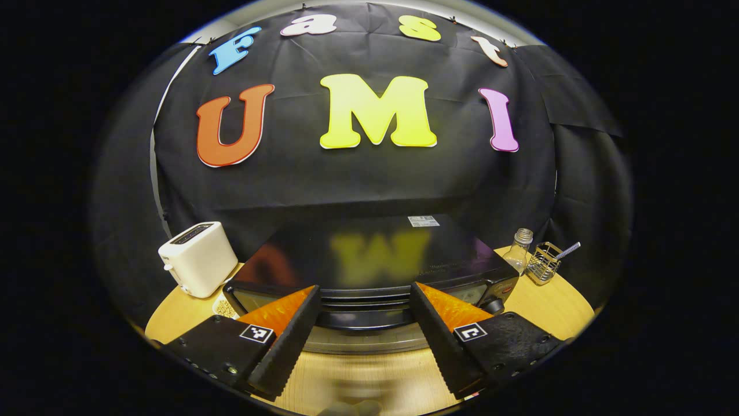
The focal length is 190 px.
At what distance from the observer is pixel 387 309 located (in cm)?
13.1

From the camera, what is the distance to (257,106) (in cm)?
38.9

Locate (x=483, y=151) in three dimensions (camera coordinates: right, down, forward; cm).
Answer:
(36.8, -20.9, 49.1)

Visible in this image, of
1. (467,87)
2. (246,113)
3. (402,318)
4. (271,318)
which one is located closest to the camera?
(271,318)

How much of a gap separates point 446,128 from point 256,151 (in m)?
0.553

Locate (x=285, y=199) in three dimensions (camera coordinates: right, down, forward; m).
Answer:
(-0.228, -0.027, 0.464)

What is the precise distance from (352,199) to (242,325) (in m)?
0.437

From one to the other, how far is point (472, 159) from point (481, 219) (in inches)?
8.97

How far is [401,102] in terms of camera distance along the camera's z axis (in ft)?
1.468

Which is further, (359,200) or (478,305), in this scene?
(359,200)

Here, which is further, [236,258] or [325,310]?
[236,258]

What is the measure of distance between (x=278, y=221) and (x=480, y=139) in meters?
0.681

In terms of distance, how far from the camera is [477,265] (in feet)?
0.520

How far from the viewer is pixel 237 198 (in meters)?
0.440

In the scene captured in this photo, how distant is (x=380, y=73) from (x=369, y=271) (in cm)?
58.7

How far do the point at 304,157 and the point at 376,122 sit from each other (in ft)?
0.720

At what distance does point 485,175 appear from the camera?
0.508m

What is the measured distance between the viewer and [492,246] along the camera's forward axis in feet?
1.923

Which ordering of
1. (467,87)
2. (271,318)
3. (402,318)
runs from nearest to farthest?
(271,318) → (402,318) → (467,87)

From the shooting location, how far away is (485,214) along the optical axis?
544mm

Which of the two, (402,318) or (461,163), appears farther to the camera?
(461,163)

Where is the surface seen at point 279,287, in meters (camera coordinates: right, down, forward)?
(-0.082, 0.082, 0.141)

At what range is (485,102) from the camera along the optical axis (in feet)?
1.495
